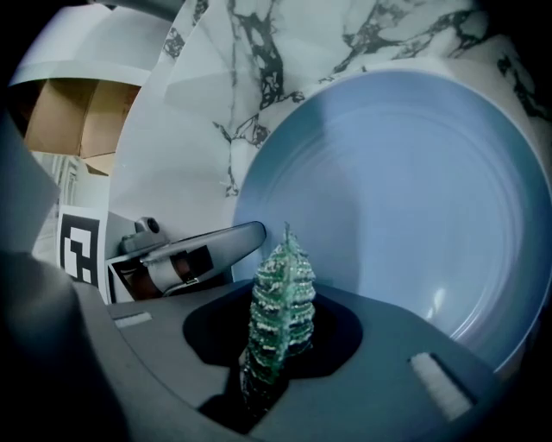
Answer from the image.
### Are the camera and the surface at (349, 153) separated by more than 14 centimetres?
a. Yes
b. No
b

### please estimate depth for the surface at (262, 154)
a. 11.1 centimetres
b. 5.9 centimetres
a

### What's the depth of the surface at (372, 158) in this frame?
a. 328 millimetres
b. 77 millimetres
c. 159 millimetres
b

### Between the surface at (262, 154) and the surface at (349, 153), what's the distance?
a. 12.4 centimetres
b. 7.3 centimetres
b

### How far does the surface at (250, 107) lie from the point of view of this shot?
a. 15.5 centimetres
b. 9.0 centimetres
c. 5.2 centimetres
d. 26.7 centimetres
a

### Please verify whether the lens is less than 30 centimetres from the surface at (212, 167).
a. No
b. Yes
b

